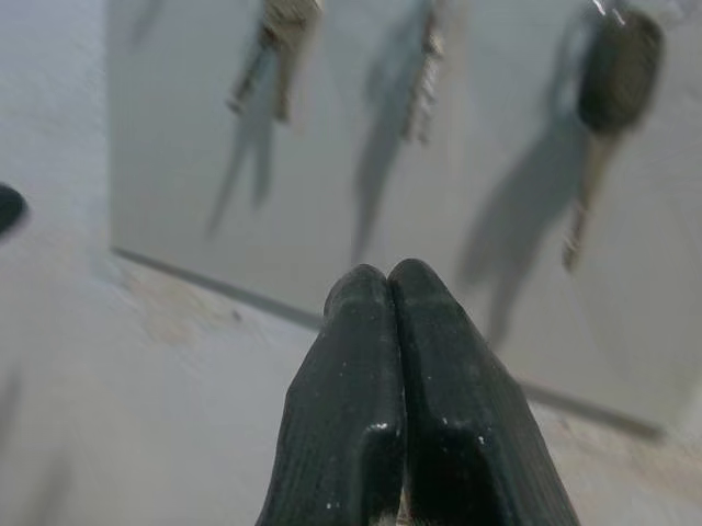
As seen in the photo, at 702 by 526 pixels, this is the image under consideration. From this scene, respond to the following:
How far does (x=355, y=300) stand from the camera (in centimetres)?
7.8

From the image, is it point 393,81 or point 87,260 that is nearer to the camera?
point 393,81

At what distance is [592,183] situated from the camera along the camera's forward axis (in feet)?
0.515

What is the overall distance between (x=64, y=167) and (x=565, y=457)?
1.021ft

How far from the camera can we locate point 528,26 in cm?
15.2

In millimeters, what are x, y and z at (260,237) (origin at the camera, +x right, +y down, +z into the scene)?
(-45, -11, 222)

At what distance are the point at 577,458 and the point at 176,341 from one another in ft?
0.734

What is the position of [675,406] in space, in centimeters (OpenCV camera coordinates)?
(12.6, 5.7, 17.2)

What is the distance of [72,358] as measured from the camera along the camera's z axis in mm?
317

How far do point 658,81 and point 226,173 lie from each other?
178 millimetres

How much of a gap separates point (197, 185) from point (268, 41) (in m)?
0.080

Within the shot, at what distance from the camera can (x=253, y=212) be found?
219 mm

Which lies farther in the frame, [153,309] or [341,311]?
[153,309]

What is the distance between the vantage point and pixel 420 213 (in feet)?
0.611

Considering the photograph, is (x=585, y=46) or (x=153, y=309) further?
(x=153, y=309)

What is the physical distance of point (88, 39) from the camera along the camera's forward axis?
0.233 meters

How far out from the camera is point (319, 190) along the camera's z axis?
0.201 m

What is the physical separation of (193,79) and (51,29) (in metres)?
0.101

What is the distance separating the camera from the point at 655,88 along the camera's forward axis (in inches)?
5.61

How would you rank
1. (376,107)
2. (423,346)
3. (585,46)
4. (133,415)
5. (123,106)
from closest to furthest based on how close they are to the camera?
(423,346) → (585,46) → (376,107) → (123,106) → (133,415)

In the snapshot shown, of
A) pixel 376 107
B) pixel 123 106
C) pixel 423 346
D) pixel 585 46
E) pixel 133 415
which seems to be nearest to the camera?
pixel 423 346

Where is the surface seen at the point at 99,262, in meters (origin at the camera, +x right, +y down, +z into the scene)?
(-0.157, 0.002, 0.278)

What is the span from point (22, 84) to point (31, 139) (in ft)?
0.102
